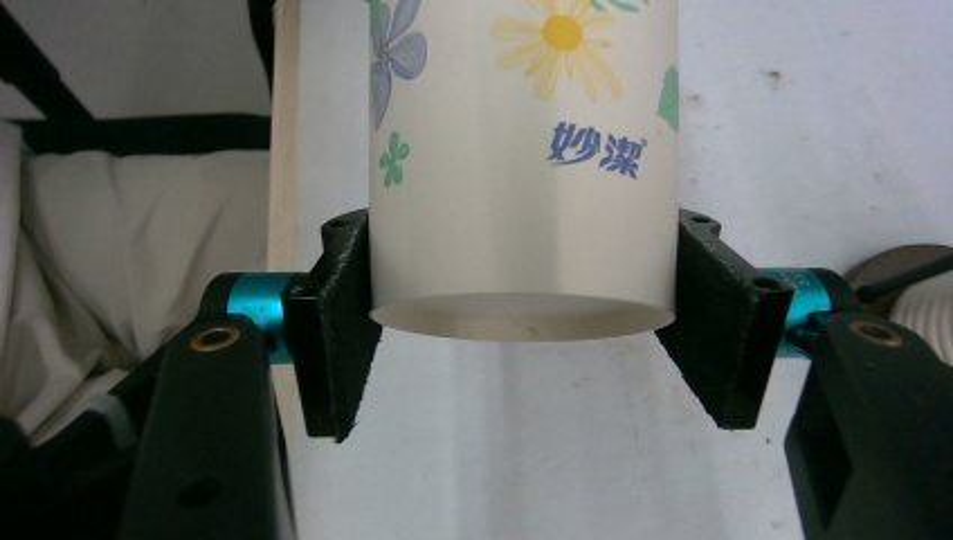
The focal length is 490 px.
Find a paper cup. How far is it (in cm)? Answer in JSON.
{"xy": [524, 88], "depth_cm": 7.5}
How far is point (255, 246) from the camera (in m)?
0.379
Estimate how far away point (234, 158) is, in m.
0.402
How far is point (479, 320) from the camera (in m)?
0.101
